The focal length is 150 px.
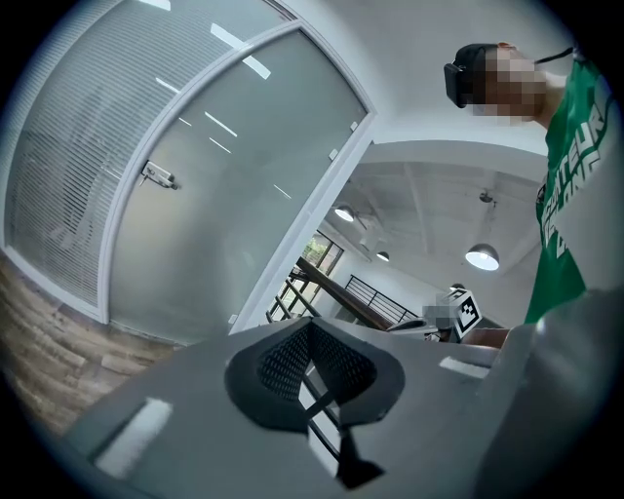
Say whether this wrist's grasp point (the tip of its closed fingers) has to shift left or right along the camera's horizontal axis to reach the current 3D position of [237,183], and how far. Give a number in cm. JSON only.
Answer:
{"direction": "left", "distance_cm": 41.0}

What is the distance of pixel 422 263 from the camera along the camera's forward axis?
15.975 feet

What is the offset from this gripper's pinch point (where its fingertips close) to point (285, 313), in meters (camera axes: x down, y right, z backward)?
(0.462, -0.226, -0.964)

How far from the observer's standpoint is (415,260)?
5036 mm

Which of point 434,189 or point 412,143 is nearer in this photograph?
point 412,143

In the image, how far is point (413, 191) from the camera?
2.734 metres

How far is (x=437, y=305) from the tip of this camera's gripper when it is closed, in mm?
295

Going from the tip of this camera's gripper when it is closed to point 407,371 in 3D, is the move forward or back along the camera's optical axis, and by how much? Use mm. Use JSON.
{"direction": "back", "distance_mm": 66}

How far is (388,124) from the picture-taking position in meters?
1.041

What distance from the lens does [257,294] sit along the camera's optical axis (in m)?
0.947

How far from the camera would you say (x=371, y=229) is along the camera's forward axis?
3.896m

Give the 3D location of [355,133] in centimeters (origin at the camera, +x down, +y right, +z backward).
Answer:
(-87.8, 32.2, -94.5)

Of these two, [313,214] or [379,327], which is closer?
[379,327]

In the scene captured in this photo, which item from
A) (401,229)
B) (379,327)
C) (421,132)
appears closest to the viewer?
(379,327)

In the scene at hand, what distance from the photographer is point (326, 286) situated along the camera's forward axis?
2.977 ft

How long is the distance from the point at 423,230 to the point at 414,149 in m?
3.666

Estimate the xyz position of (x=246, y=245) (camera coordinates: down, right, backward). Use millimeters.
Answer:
(-11, -400, -833)

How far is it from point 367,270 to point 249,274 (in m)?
6.233

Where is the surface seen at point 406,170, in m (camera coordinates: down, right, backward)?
(-1.493, 1.791, -2.390)

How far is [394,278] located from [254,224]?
20.181 ft

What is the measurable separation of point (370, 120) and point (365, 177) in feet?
8.327

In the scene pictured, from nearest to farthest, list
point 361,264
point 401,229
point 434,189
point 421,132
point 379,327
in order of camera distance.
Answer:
1. point 379,327
2. point 421,132
3. point 434,189
4. point 401,229
5. point 361,264

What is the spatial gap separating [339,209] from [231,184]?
2872mm

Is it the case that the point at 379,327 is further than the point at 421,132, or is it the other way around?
the point at 421,132

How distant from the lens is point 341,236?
5130 millimetres

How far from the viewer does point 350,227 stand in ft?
16.686

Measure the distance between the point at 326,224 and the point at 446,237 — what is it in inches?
139.43
